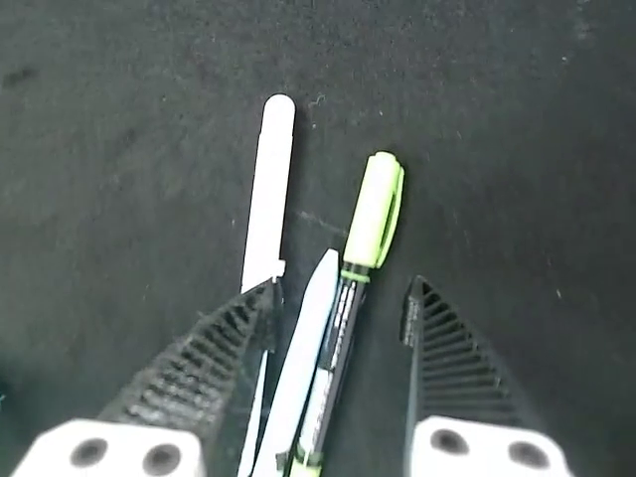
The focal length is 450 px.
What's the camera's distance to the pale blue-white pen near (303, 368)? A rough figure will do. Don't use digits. Seventeen centimetres.
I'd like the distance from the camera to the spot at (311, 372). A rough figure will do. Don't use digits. Seventeen centimetres.
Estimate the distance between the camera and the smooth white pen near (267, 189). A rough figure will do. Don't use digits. Seventeen centimetres.
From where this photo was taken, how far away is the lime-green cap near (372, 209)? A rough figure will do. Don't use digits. Sixteen centimetres.
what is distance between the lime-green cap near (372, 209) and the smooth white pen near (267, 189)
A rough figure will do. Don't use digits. Four centimetres.
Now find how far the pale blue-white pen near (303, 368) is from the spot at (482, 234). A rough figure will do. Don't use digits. Eight centimetres.
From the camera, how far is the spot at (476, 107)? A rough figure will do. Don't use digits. Seventeen centimetres.
